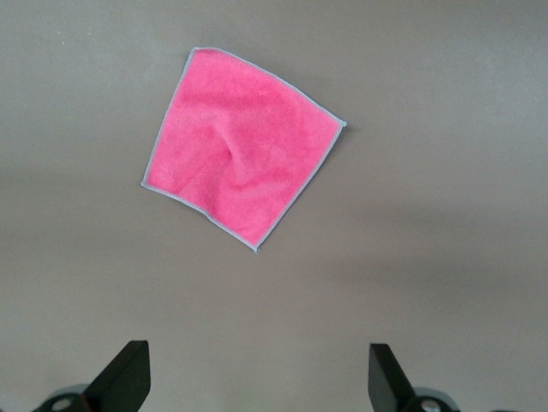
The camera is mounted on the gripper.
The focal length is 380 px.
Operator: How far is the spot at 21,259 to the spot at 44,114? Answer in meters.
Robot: 0.236 m
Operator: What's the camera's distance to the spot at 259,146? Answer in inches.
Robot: Maybe 21.3 in.
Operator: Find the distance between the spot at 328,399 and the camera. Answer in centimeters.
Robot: Depth: 64.1 cm.
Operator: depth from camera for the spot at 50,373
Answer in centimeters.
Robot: The spot at 50,373 sits about 65.5 cm away.
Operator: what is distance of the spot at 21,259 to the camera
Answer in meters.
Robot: Somewhere near 0.604 m.
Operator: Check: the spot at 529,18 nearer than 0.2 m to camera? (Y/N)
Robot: N.
